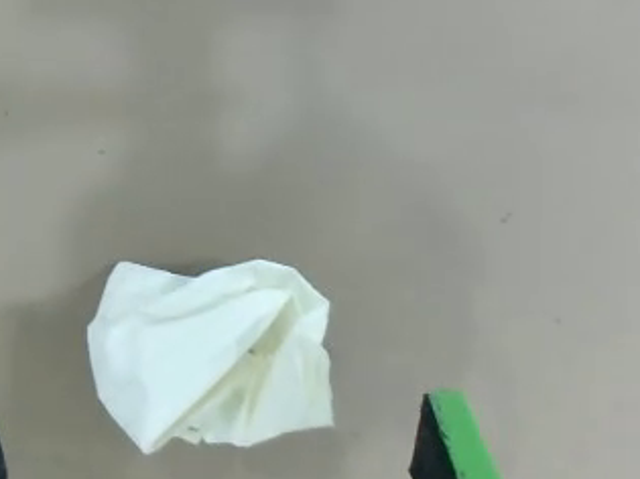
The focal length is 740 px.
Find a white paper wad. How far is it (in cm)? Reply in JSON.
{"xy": [212, 356], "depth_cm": 16.2}
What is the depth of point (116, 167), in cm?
18.2
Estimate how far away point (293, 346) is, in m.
0.173
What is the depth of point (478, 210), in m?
0.191
